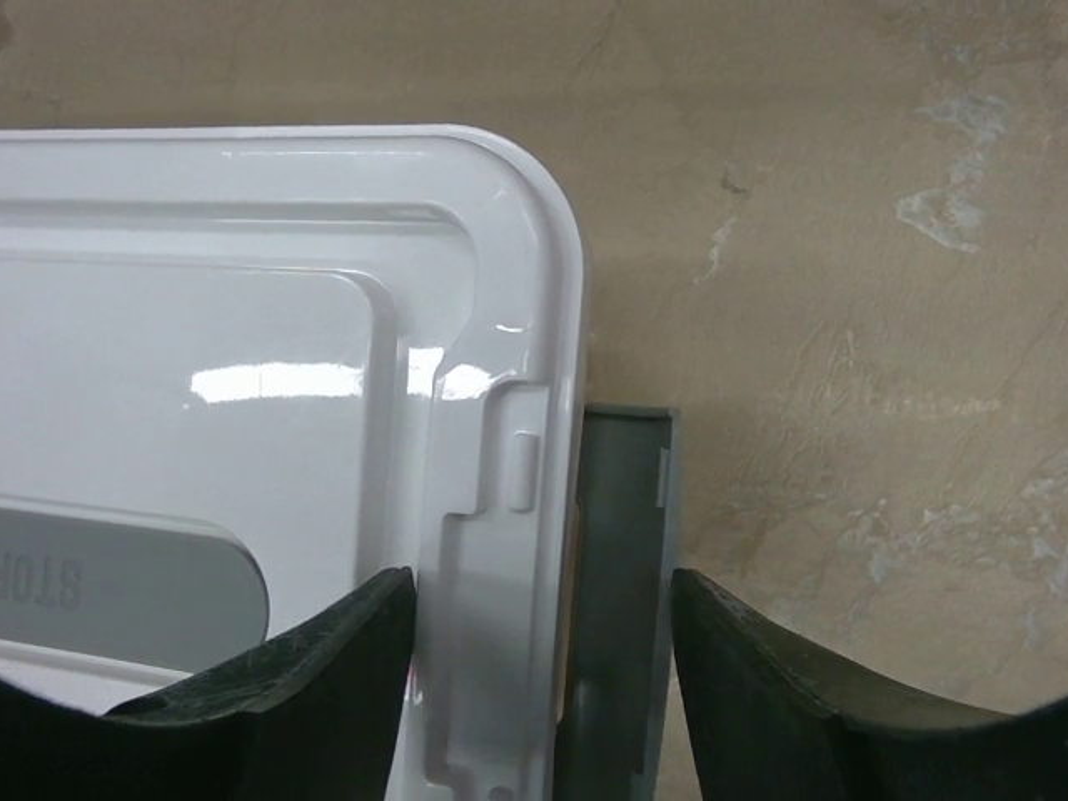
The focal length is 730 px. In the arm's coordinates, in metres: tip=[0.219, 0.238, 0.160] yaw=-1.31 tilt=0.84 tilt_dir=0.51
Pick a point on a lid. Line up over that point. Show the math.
Lid: at (209, 366)
Spot straight below the gripper: (542, 587)
Gap right in the picture ~ -0.073 m
Gap up in the picture ~ 0.047 m
Picture right, in the arm's axes = (cos(yaw), sin(yaw)) = (cos(-1.31), sin(-1.31)) = (0.258, -0.966)
Picture up, in the arm's axes = (-sin(yaw), cos(yaw)) = (0.966, 0.258)
Move = gap right * picture right + gap up * picture up = -0.073 * (0.258, -0.966) + 0.047 * (0.966, 0.258) = (0.027, 0.083) m
Target = tip + move = (0.219, 0.238) + (0.027, 0.083) = (0.246, 0.321) m
Length of the move = sqrt(0.027**2 + 0.083**2) = 0.087 m
Lined up to begin with (within 0.02 m)? 0.087 >= 0.02, so no
